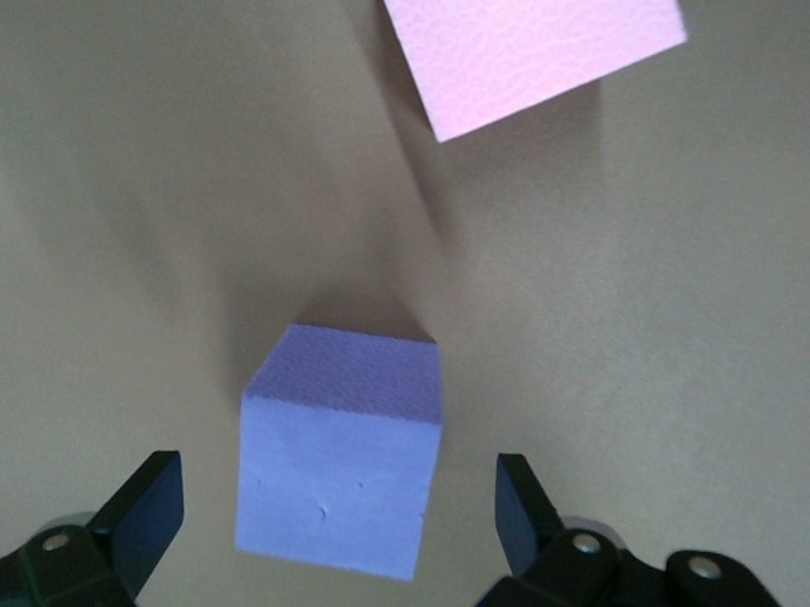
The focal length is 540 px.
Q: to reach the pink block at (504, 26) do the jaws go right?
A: yes
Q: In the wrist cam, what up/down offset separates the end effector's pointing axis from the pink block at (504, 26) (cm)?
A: 12.4 up
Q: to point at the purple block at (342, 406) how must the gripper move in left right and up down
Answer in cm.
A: 0.2 to the right / 2.7 up
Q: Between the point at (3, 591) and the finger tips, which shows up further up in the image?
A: the finger tips
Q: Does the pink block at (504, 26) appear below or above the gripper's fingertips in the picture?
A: above
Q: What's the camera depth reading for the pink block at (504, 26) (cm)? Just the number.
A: 12.1
